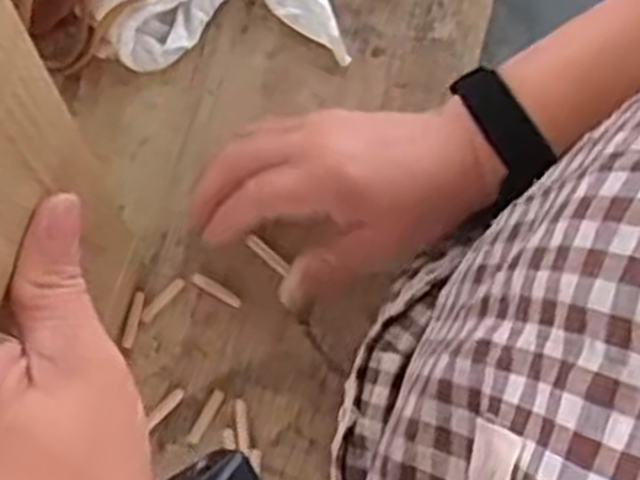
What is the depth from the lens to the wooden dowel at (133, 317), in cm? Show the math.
Edges: (142, 291), (125, 350)
Real size parallel to the image plane ≈ 3.4 cm
Apparent size = sqrt((142 - 125)^2 + (350 - 291)^2) = 61 px
Focal length ≈ 900 px
Distance from the camera = focal length * real size / apparent size = 900 * 3.4 / 61 = 50.2 cm
